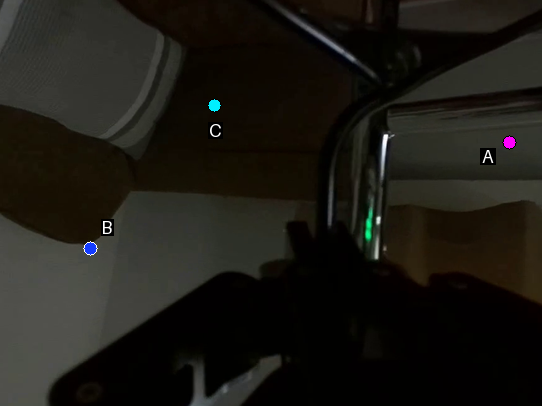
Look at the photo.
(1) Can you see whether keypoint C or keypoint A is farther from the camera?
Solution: Keypoint A.
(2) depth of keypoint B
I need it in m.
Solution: Approx. 1.534 meters.
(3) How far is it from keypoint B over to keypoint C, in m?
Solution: Approx. 0.782 meters.
